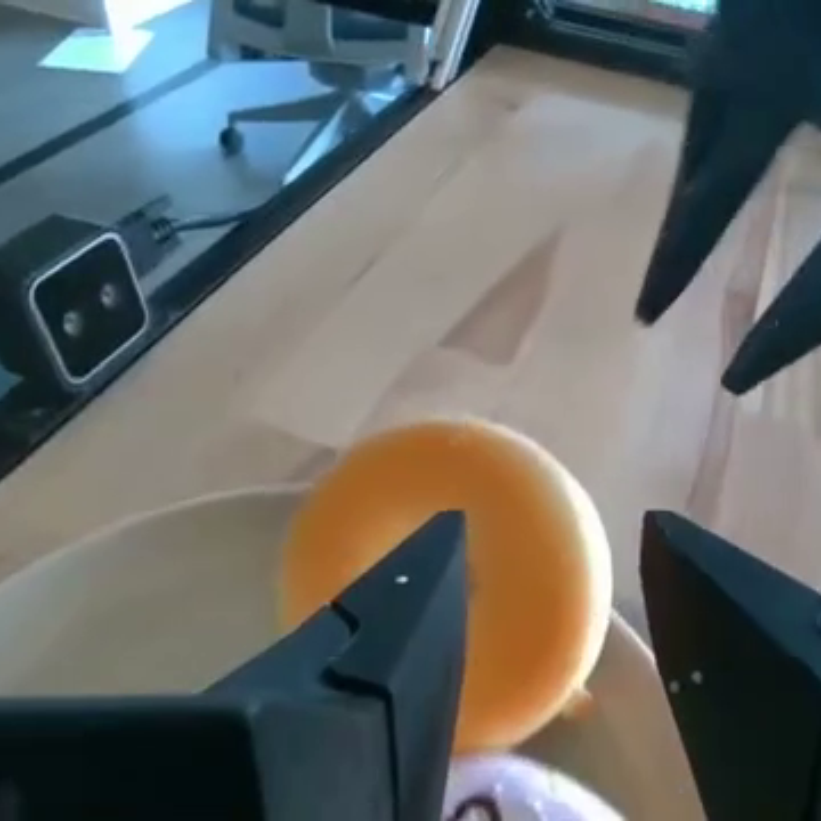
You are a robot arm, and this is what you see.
Prompt: Which side of the large beige plate at (135, 614) would you tap to send it away from the middle of the picture, left or right?
A: left B: right
Response: B

Prompt: If the image is split into two equal columns numbered 0 and 1 from the left, which holds the large beige plate at (135, 614), column 0 or column 1?
A: column 0 B: column 1
Response: A

